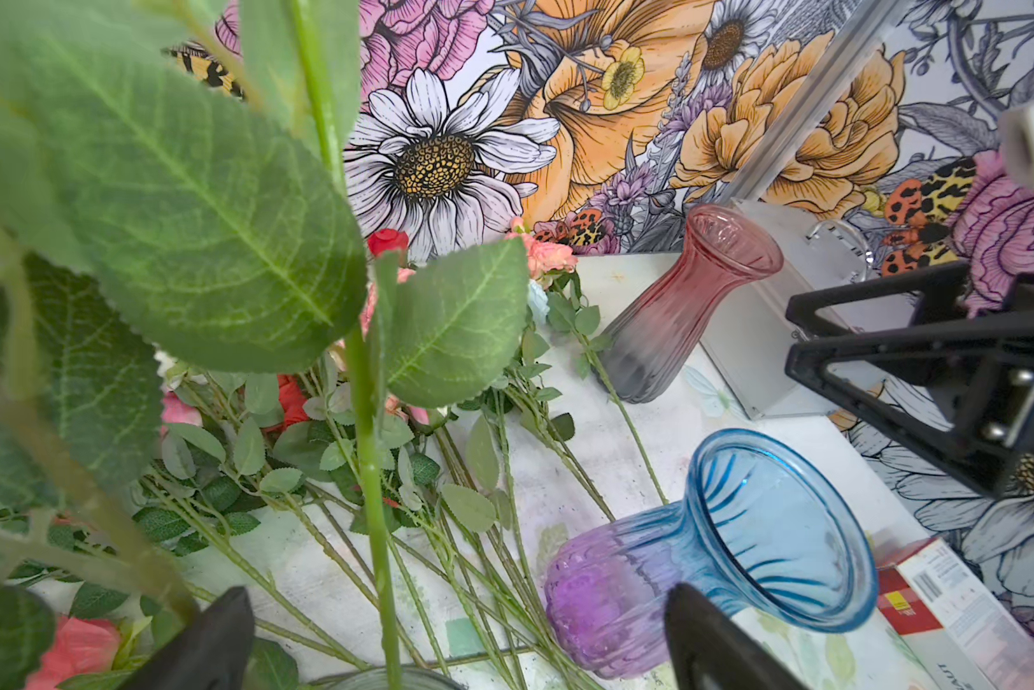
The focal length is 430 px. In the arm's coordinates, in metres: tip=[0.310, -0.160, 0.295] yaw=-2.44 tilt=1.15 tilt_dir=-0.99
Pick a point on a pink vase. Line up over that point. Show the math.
Pink vase: pixel (729, 253)
Going straight down, the gripper lands at: (411, 659)
Offset right in the picture ≈ 0.292 m
Offset up in the picture ≈ 0.322 m
Picture right, in the arm's axes = (cos(yaw), sin(yaw)) = (cos(-2.44), sin(-2.44)) = (-0.764, -0.645)
Picture up, in the arm's axes = (-sin(yaw), cos(yaw)) = (0.645, -0.764)
Move = offset right · picture right + offset up · picture up = 0.292 · (-0.764, -0.645) + 0.322 · (0.645, -0.764) = (-0.015, -0.434) m
Goal = tip + move = (0.310, -0.160) + (-0.015, -0.434) = (0.295, -0.594) m
Length of the move = √((-0.015)² + (-0.434)²) = 0.434 m
Lined up already (within 0.02 m)? 0.434 ≥ 0.02, so no
